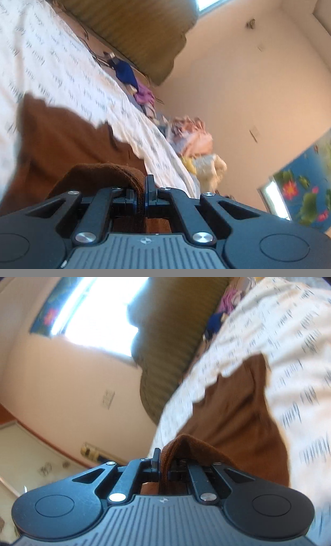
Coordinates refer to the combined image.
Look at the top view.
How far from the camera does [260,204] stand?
202.3cm

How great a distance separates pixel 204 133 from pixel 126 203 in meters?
1.18

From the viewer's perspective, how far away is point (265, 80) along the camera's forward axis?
7.011ft

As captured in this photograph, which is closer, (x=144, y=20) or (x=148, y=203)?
(x=148, y=203)

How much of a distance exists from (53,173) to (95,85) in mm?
358

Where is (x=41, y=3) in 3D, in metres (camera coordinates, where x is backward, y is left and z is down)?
(-0.406, 0.353, -0.393)

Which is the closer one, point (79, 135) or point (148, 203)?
point (148, 203)

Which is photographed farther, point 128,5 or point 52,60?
point 128,5

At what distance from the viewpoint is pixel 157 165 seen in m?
0.62

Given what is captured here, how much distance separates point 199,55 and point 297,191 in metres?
2.02

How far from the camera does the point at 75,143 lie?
0.31 meters

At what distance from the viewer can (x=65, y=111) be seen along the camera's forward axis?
0.33 meters

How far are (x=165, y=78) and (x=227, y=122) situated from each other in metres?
0.88

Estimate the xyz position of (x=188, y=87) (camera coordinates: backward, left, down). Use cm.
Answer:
(-233.5, -28.0, -55.1)

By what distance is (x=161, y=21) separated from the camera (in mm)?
1332

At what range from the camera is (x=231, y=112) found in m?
2.21

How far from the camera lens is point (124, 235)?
6.2 centimetres
